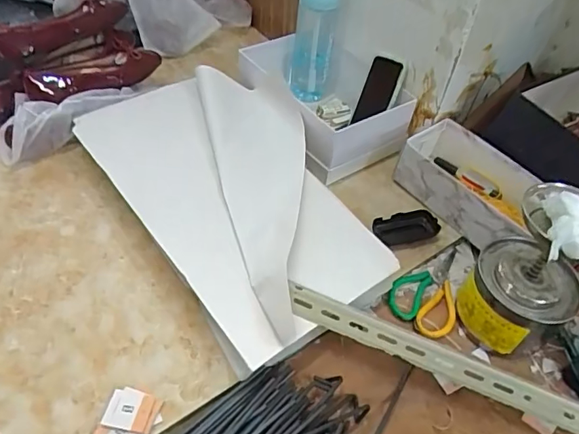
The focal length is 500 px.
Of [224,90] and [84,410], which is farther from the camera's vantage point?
[224,90]

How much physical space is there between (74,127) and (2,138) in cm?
11.7

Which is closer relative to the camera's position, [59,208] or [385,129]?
[59,208]

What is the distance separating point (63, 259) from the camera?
2.454 feet

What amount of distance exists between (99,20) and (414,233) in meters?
0.71

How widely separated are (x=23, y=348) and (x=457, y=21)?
0.77 m

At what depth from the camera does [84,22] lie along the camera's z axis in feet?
3.05

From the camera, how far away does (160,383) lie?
637mm

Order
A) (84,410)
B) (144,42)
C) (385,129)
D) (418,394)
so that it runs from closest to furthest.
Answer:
(84,410)
(418,394)
(385,129)
(144,42)

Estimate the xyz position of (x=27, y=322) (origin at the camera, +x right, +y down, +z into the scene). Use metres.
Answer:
(-0.351, 0.141, 0.672)

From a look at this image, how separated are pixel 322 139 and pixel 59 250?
450 millimetres

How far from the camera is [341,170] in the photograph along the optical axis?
890mm

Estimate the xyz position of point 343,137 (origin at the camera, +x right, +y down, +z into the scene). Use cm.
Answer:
(9.1, -13.4, 83.4)

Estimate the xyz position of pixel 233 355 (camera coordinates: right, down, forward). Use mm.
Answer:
(-74, 180, 662)

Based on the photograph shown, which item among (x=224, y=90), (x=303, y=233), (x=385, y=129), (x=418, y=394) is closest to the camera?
(x=418, y=394)

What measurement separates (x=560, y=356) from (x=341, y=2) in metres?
0.67

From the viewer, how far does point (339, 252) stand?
0.72 meters

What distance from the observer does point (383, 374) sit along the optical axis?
2.245ft

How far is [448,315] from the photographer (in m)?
0.76

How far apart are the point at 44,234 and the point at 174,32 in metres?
0.55

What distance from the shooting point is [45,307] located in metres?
0.69

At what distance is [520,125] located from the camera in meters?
0.77

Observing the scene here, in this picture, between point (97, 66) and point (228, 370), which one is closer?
point (228, 370)
